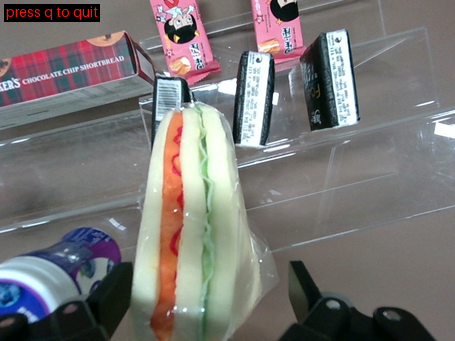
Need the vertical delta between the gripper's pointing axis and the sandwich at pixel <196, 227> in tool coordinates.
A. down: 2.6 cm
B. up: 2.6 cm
B.
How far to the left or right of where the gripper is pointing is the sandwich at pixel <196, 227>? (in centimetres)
Left: 0.7 cm
